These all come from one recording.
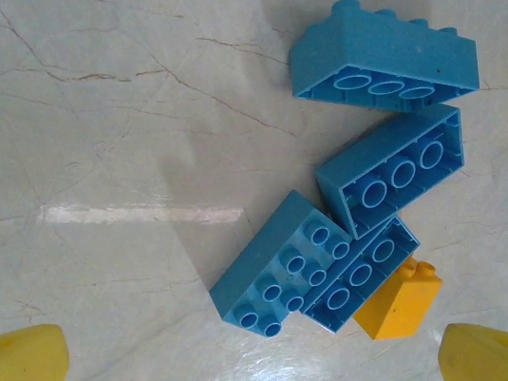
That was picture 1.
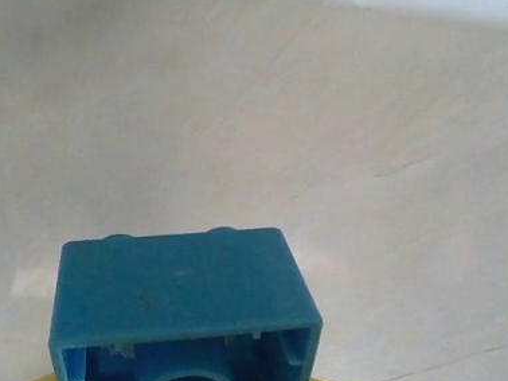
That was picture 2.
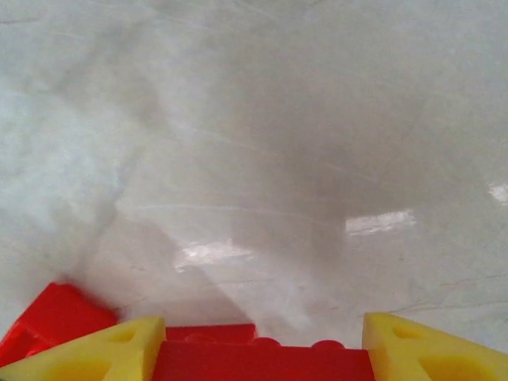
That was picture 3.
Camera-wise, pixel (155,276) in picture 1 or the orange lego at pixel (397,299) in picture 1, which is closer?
pixel (155,276) in picture 1
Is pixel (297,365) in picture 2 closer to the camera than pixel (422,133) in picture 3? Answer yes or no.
yes
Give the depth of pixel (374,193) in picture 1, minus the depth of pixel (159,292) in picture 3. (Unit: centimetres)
2.4 centimetres
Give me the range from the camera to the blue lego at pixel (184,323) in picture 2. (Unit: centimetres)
6.1 centimetres
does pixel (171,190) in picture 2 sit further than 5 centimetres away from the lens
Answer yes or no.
yes
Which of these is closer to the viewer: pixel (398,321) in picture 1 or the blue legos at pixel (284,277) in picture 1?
the blue legos at pixel (284,277) in picture 1
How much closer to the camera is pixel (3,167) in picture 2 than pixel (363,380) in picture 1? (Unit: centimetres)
15.8 centimetres
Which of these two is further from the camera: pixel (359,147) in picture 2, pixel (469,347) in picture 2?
pixel (469,347) in picture 2
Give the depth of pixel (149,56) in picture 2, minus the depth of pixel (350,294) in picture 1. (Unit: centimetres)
-7.3 centimetres
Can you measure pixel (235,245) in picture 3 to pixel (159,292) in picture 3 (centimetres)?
3.8 centimetres
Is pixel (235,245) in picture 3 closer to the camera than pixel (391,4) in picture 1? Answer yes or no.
yes
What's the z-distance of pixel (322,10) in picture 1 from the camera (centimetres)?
14.0 centimetres
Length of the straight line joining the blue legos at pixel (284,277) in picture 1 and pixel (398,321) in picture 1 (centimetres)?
7.6 centimetres
